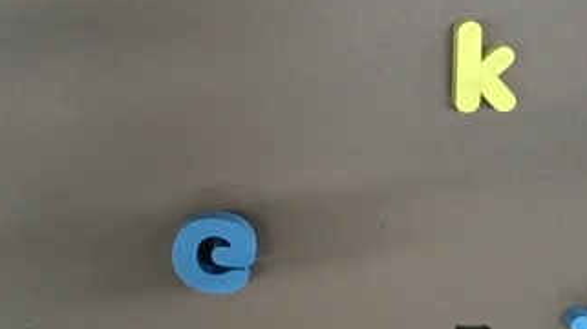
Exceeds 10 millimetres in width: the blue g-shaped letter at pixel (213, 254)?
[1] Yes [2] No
1

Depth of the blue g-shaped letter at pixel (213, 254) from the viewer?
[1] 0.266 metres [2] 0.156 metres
1

